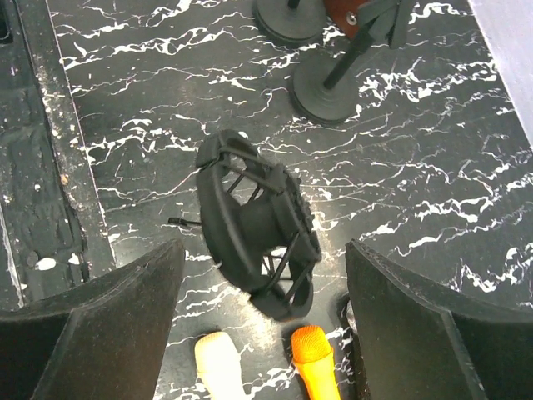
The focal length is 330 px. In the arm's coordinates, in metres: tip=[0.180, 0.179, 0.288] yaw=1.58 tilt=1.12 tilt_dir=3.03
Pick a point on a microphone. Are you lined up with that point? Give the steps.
Microphone: at (311, 349)
Where the gripper would land if lowered vertically: (263, 246)
Error right in the picture ≈ 0.115 m
Error up in the picture ≈ -0.090 m
Picture right, in the arm's axes = (cos(yaw), sin(yaw)) = (cos(1.58), sin(1.58)) = (-0.009, 1.000)
Picture up, in the arm's axes = (-sin(yaw), cos(yaw)) = (-1.000, -0.009)
Move = error right * picture right + error up * picture up = 0.115 * (-0.009, 1.000) + (-0.090) * (-1.000, -0.009) = (0.089, 0.116) m
New position = tip + move = (0.180, 0.179) + (0.089, 0.116) = (0.269, 0.295) m
Distance to move = sqrt(0.089^2 + 0.116^2) = 0.146 m
Lined up (within 0.02 m)? 0.146 >= 0.02, so no
